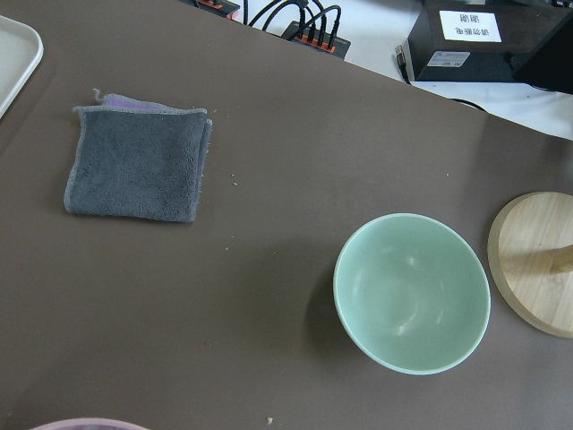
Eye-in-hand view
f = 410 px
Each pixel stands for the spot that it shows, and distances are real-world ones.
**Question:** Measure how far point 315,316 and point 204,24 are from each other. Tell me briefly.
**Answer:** 35.3 cm or so.

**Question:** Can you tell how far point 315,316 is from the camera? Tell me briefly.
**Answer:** About 38.8 cm from the camera.

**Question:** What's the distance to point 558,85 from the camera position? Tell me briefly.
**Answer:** 45.7 cm, roughly.

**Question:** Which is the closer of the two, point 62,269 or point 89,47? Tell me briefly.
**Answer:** Going with point 62,269.

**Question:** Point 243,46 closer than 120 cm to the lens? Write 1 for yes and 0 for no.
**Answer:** 1

